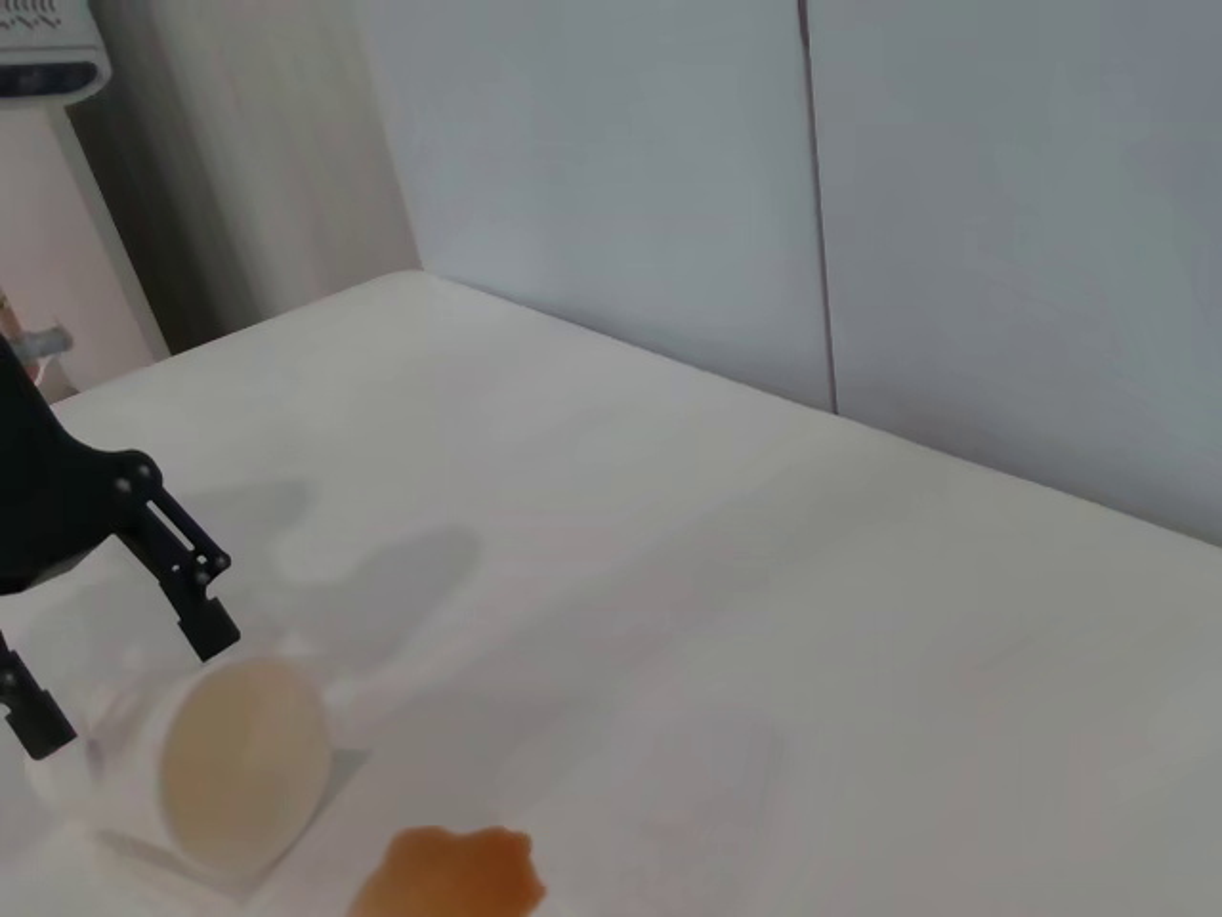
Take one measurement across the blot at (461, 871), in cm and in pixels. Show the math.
Actual span ≈ 5.4 cm
Edges: (373, 871), (535, 871)
Span in pixels = 535 - 373 = 162 px
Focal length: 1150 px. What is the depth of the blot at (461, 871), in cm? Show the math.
Depth = focal length * actual span / span in pixels = 1150 * 5.4 / 162 = 38.3 cm
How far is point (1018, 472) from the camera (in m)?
0.53
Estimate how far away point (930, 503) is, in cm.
51.4
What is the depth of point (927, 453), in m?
0.55
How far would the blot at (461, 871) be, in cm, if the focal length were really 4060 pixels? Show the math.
Depth = focal length * actual span / span in pixels = 4060 * 5.4 / 162 = 135.3 cm
